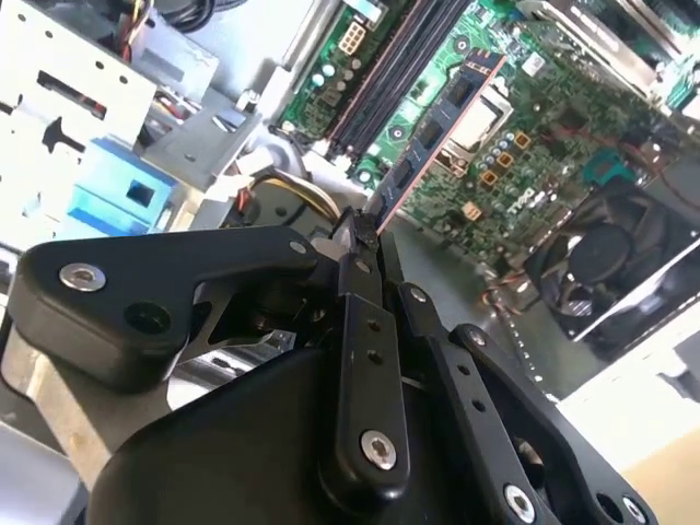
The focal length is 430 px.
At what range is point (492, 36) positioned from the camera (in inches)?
11.87

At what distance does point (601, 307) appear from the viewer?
25.8 cm

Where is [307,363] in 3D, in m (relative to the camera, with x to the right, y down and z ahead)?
(-0.008, 0.019, 0.083)

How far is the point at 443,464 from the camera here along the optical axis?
0.07m

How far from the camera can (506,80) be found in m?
0.32

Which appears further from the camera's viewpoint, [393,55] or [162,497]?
[393,55]

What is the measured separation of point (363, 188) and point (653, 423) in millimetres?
484

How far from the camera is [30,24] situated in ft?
0.56

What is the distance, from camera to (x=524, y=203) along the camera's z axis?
36.8 cm

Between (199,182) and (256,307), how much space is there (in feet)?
0.42

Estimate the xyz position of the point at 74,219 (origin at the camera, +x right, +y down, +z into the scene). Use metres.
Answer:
(-0.132, -0.020, 0.206)

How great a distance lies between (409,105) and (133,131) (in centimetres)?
20.4

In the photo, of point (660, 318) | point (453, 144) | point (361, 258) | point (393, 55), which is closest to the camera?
point (361, 258)

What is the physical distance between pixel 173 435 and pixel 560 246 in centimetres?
31.5

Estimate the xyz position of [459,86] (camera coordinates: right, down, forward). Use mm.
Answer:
(38, -59, 146)

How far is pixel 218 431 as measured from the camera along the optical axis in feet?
0.20

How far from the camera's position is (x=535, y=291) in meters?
0.35

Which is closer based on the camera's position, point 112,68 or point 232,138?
point 112,68

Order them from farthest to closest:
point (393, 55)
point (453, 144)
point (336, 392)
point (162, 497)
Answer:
point (453, 144)
point (393, 55)
point (336, 392)
point (162, 497)

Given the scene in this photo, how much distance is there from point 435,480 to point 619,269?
0.24m

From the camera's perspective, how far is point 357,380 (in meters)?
0.07

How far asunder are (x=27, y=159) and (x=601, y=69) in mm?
312
